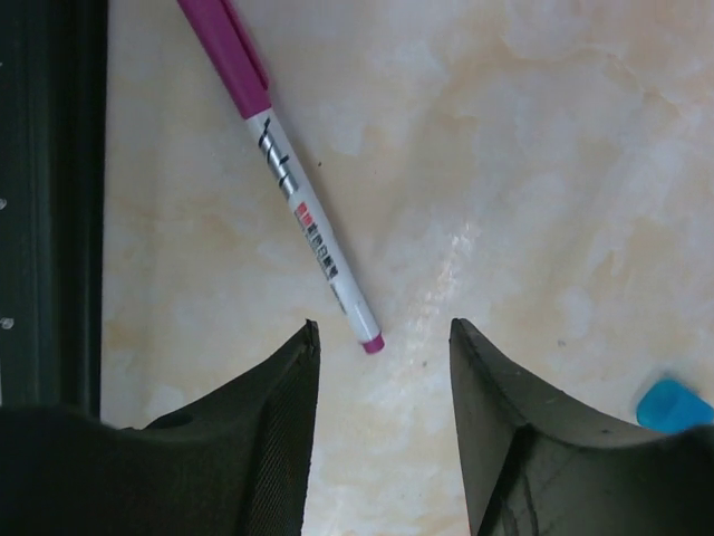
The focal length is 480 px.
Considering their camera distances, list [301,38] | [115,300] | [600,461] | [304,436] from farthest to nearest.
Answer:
[115,300]
[301,38]
[304,436]
[600,461]

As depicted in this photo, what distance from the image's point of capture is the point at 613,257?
0.662 feet

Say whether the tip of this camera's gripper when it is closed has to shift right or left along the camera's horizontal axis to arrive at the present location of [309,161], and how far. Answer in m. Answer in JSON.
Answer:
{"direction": "left", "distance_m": 0.027}

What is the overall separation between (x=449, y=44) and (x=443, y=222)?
6.5cm

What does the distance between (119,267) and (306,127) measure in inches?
3.37

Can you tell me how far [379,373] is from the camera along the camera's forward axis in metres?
0.209

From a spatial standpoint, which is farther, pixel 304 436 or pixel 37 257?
pixel 37 257

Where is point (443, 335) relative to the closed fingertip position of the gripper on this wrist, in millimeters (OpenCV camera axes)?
(28, 10, 57)

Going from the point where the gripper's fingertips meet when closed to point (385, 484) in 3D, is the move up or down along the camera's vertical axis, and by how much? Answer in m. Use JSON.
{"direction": "down", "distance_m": 0.084}

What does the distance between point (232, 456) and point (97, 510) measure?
24 millimetres

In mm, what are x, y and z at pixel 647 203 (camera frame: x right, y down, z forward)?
(123, -27, 195)

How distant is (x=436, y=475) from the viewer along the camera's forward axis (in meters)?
0.230

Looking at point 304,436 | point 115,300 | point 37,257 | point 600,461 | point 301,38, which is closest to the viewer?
point 600,461

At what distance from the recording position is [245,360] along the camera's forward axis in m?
0.200

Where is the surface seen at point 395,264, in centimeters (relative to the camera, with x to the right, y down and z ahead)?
(1.6, -0.2, 19.3)

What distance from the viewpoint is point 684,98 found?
18.2 centimetres

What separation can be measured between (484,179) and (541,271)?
4.9 cm

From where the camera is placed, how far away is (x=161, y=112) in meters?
0.166

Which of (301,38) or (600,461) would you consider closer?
(600,461)

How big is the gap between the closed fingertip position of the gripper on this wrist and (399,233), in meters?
0.052

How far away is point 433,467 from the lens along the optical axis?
0.751ft

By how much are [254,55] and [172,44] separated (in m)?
0.027

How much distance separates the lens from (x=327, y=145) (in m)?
0.175

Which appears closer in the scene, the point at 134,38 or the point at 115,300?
the point at 134,38

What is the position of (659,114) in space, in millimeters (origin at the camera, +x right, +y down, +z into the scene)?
(121, -61, 183)

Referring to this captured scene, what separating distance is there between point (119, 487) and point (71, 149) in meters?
0.140

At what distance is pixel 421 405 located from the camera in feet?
0.710
